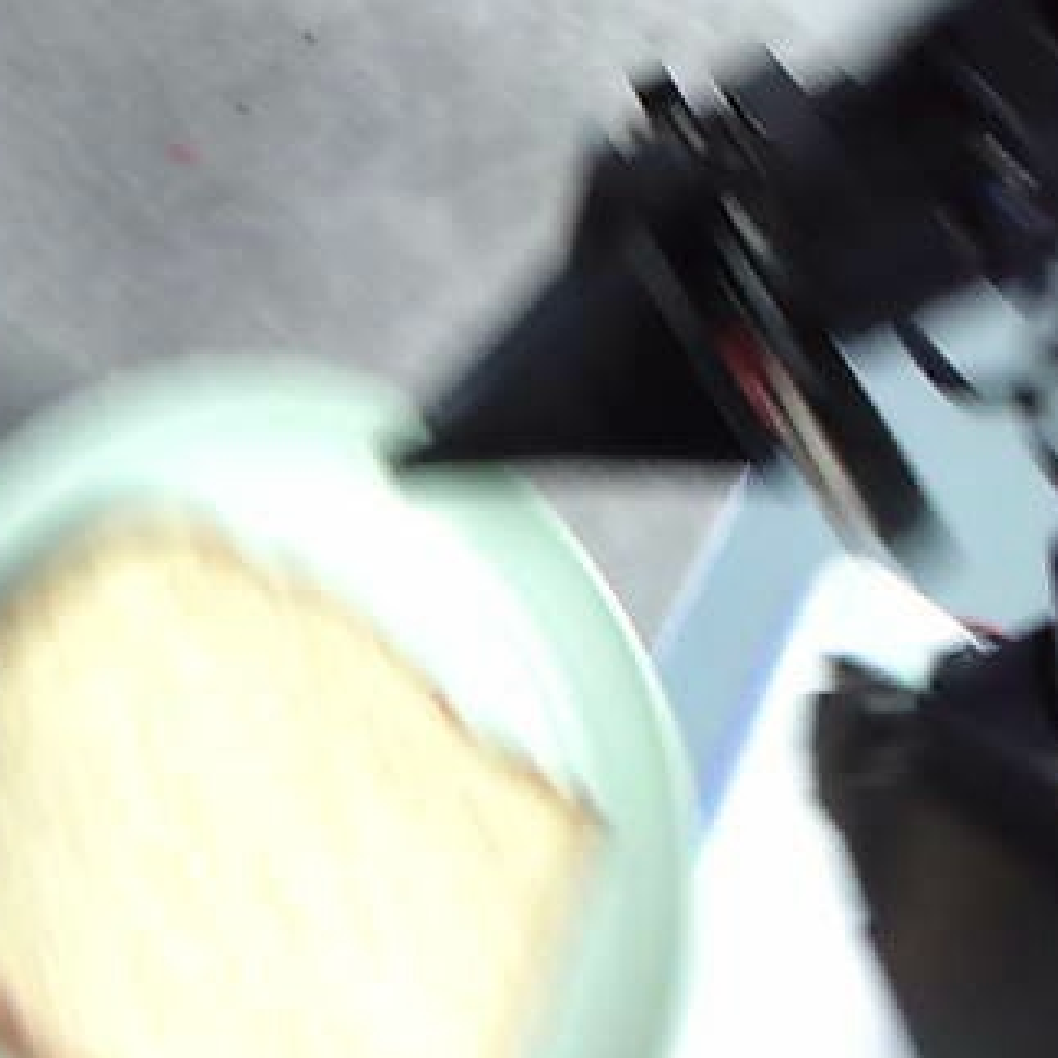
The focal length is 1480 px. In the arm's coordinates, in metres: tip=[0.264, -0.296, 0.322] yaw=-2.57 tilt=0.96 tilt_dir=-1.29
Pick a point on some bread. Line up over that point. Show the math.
Bread: at (260, 912)
Where the gripper would land: (142, 933)
Error right in the image ≈ 0.018 m
Error up in the image ≈ 0.004 m
Image right, in the arm's axes = (cos(yaw), sin(yaw)) = (cos(-2.57), sin(-2.57)) = (-0.841, -0.541)
Image up, in the arm's axes = (-sin(yaw), cos(yaw)) = (0.541, -0.841)
Move = error right × image right + error up × image up = 0.018 × (-0.841, -0.541) + 0.004 × (0.541, -0.841) = (-0.013, -0.013) m
Target = tip + move = (0.264, -0.296) + (-0.013, -0.013) = (0.251, -0.309) m
Distance to move = √((-0.013)² + (-0.013)²) = 0.018 m
Lined up already (within 0.02 m)? 0.018 < 0.02, so yes
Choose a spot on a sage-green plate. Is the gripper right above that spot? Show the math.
Sage-green plate: at (456, 561)
Where the gripper would land: (142, 933)
Error right in the image ≈ 0.065 m
Error up in the image ≈ 0.083 m
Image right, in the arm's axes = (cos(yaw), sin(yaw)) = (cos(-2.57), sin(-2.57)) = (-0.841, -0.541)
Image up, in the arm's axes = (-sin(yaw), cos(yaw)) = (0.541, -0.841)
Move = error right × image right + error up × image up = 0.065 × (-0.841, -0.541) + 0.083 × (0.541, -0.841) = (-0.010, -0.105) m
Target = tip + move = (0.264, -0.296) + (-0.010, -0.105) = (0.254, -0.401) m
Distance to move = √((-0.010)² + (-0.105)²) = 0.105 m
Lined up (within 0.02 m)? 0.105 ≥ 0.02, so no
